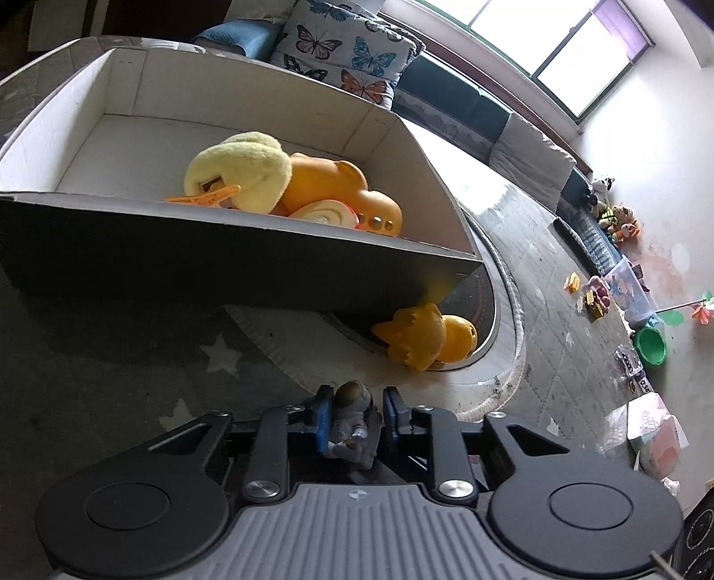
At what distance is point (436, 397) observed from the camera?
215 millimetres

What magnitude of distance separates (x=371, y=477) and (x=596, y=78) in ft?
11.352

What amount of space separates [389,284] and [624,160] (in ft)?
9.362

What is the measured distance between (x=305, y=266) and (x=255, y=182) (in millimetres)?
53

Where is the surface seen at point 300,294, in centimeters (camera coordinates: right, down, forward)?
(-3.2, -1.1, 17.9)

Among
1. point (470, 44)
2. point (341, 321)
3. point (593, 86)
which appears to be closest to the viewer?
point (341, 321)

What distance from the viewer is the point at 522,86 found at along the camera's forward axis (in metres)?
1.928

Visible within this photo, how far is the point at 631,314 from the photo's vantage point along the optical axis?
1461 millimetres

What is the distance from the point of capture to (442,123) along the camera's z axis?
63.68 inches

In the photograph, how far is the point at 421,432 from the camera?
104mm

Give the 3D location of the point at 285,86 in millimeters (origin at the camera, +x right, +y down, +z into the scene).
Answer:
(-63, -194, 230)

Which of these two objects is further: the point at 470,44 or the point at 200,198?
the point at 470,44

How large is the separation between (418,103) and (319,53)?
64.3cm

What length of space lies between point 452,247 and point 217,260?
0.152 metres

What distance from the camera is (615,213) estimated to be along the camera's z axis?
1.809m

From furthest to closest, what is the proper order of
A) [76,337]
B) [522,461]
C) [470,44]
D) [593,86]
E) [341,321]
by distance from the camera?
[593,86] > [470,44] > [341,321] > [76,337] > [522,461]

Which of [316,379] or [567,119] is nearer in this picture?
[316,379]

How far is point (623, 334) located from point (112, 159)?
2.690 feet

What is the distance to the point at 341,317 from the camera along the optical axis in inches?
8.34

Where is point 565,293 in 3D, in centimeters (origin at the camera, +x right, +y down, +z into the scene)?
(31.0, -3.1, 43.3)

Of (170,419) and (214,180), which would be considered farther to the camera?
(214,180)

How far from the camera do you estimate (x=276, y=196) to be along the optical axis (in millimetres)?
168

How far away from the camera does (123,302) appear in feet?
0.472
